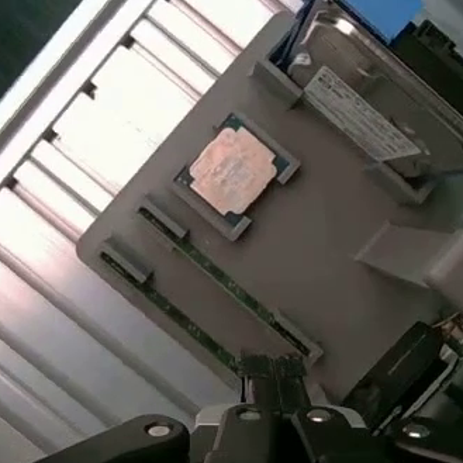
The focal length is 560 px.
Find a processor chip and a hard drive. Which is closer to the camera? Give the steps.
Processor chip: pixel (232, 170), depth ≈ 34.1 cm
Hard drive: pixel (424, 114), depth ≈ 22.3 cm
Compare the depths: 22.3 < 34.1
Closer: hard drive
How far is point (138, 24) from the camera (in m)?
0.36
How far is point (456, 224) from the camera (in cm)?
35.7
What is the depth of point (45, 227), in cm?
36.2
